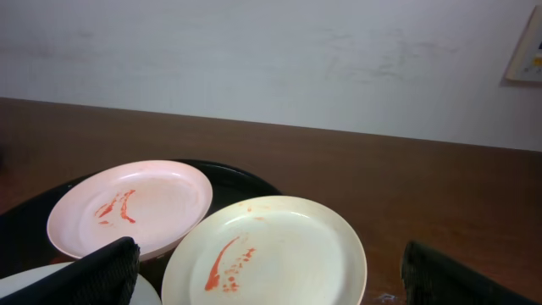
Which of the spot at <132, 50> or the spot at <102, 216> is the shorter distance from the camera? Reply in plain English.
Of the spot at <132, 50> and the spot at <102, 216>, the shallower in depth is the spot at <102, 216>.
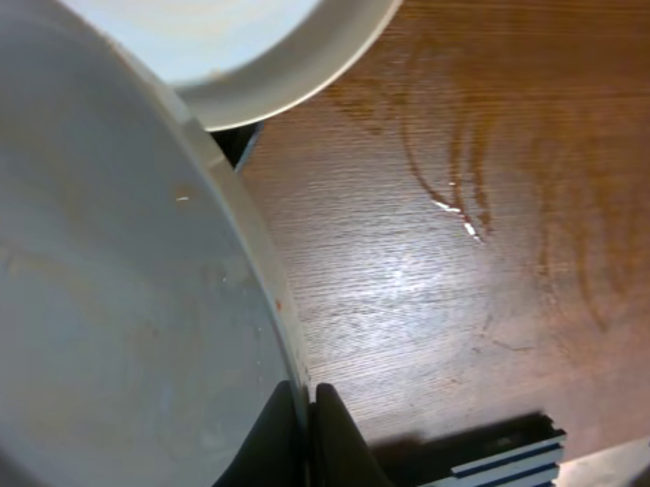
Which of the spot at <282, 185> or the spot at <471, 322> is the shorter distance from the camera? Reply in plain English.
Of the spot at <282, 185> and the spot at <471, 322>, the shallower in depth is the spot at <282, 185>.
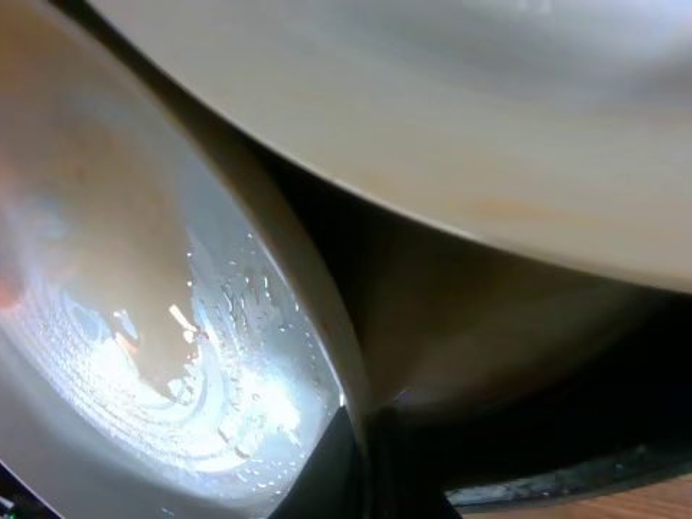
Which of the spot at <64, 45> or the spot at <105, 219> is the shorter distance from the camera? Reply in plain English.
Of the spot at <64, 45> and the spot at <105, 219>, the shallower in depth is the spot at <64, 45>.
